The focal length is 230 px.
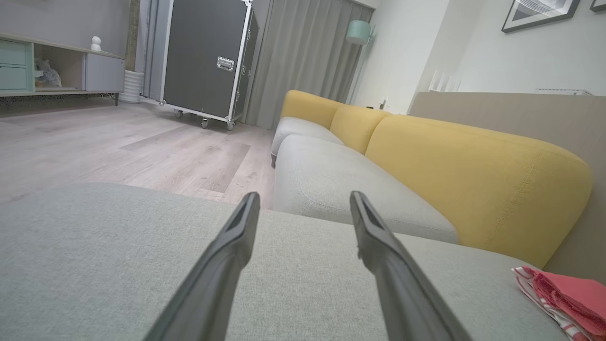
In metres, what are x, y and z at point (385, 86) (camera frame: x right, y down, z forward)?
(0.854, -0.970, 2.379)

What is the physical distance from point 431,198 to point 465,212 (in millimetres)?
177

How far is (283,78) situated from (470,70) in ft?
8.03

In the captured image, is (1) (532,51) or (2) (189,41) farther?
(2) (189,41)

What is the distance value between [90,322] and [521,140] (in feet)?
3.45

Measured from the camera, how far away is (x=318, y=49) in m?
3.37

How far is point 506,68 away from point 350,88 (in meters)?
2.41

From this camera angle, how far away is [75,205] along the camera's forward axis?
1.011 feet

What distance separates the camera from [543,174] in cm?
62.7

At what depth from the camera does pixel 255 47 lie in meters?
3.26

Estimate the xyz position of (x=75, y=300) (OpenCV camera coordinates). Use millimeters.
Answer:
(-191, 102, 184)

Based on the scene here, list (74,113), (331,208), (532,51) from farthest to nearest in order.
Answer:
1. (74,113)
2. (532,51)
3. (331,208)

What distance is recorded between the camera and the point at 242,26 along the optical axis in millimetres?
2195

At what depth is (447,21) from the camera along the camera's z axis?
1.66 m

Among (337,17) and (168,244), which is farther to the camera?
(337,17)

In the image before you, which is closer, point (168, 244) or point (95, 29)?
point (168, 244)

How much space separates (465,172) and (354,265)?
73.7 cm

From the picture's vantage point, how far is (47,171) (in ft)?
3.17

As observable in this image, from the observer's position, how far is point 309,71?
3454 millimetres

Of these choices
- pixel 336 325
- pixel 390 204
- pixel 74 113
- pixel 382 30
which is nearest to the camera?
pixel 336 325

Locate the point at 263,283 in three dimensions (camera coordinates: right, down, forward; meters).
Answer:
(-0.043, 0.114, 0.254)

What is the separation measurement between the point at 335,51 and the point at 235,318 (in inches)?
151.05

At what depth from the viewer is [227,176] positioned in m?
1.48
